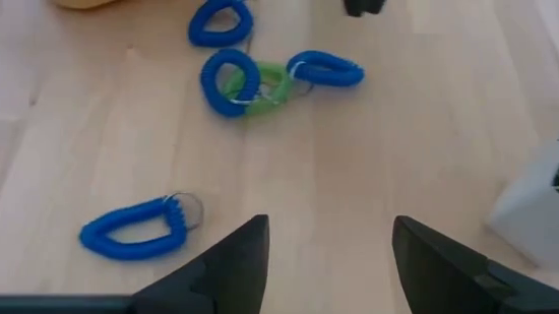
- Work out how far left or right the lone blue keychain at 132,229 is from the claw. [inches] Leave out the unit. Use signs: + is right.
= -4.2
- I need the approach-axis distance from the fingertips to the lone blue keychain at 132,229. [inches] Leave out the unit.
= 2.9
